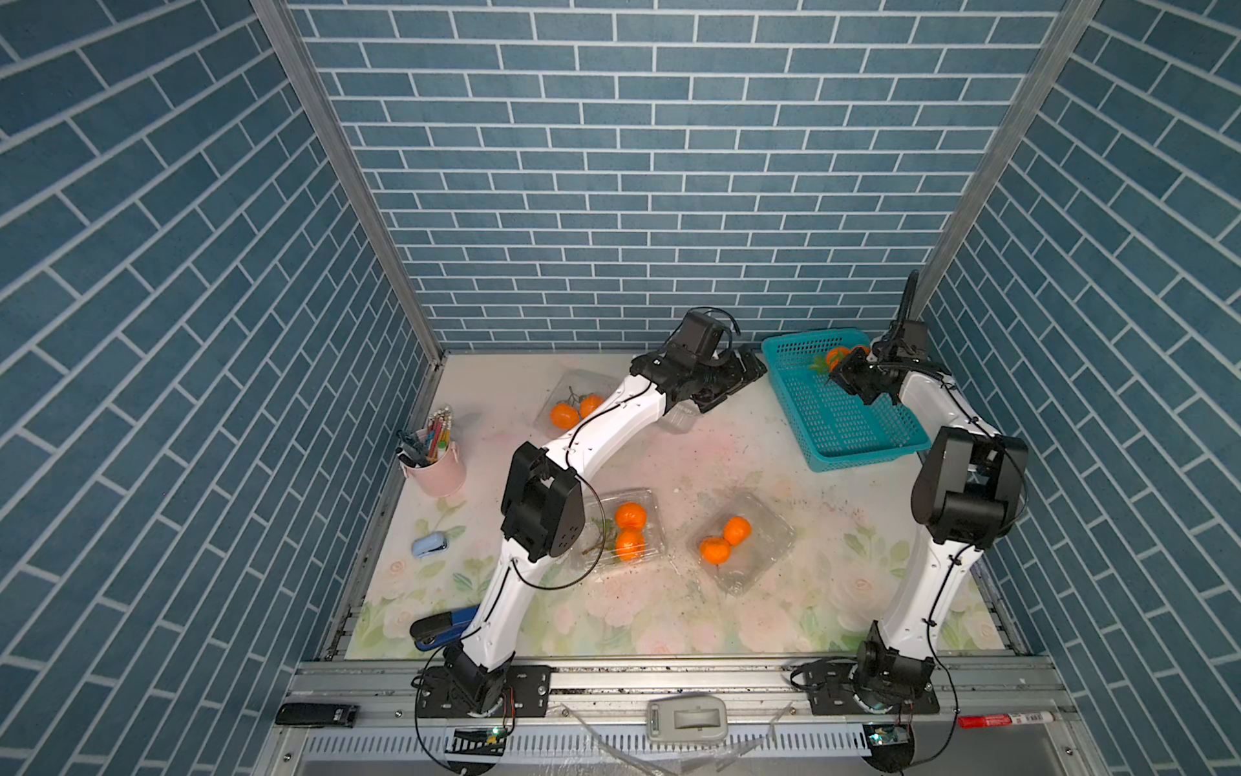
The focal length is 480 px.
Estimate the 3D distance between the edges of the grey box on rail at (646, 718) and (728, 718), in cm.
11.9
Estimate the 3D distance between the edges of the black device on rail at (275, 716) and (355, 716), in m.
0.112
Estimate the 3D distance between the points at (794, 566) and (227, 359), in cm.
95.2
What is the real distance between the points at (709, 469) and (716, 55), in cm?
75.1
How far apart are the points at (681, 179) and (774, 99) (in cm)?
20.6
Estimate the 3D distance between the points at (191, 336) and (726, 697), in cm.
90.3
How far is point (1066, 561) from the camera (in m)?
0.750
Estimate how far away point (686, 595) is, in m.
0.850
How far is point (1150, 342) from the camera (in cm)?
62.5
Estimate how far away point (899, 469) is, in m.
1.022
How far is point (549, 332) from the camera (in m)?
1.226
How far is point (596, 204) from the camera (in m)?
0.962
